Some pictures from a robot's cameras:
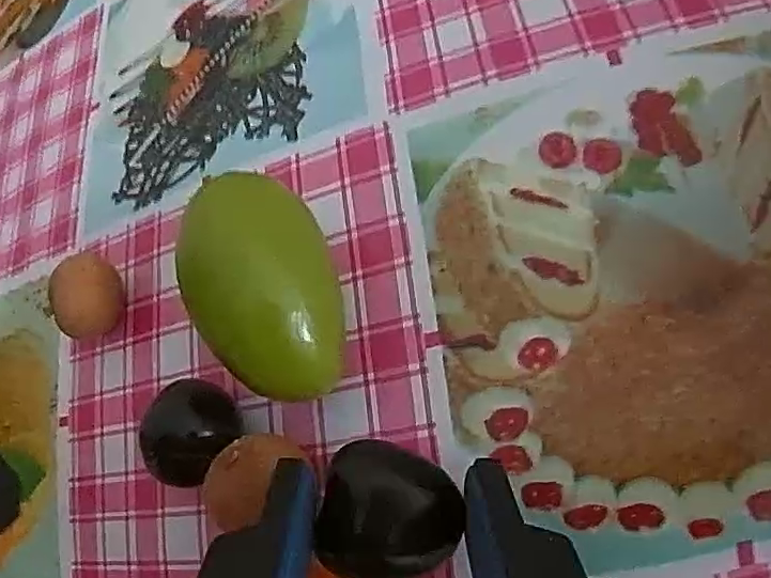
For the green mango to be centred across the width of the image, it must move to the right.
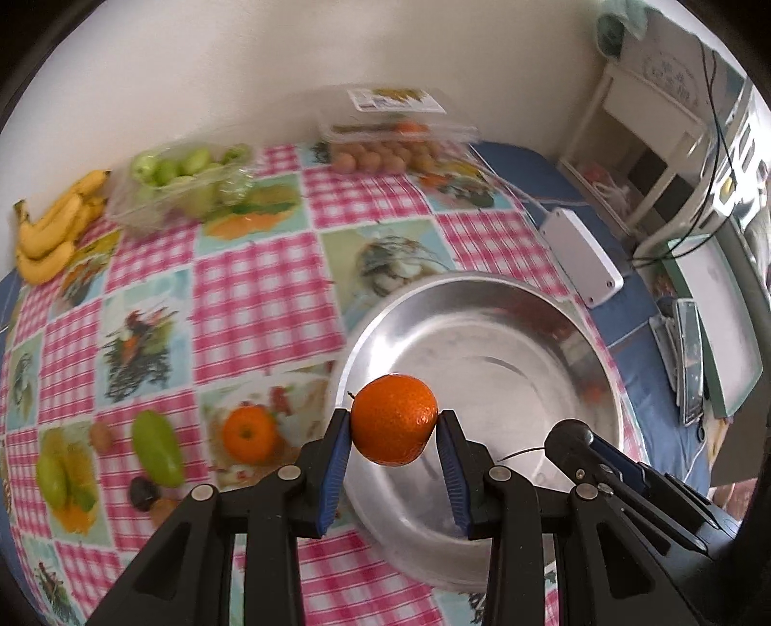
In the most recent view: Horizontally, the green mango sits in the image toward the left.
